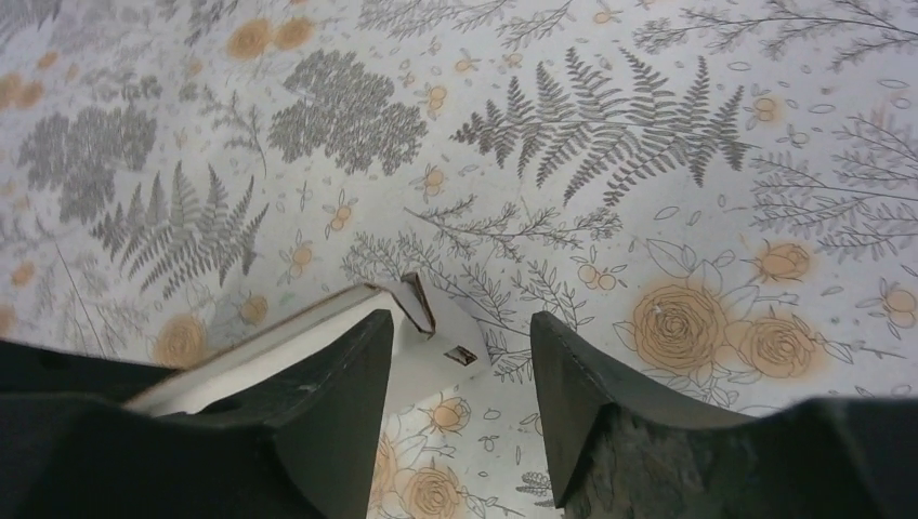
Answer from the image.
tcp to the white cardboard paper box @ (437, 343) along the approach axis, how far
1.5 centimetres forward.
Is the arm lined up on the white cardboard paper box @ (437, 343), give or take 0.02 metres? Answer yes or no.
No
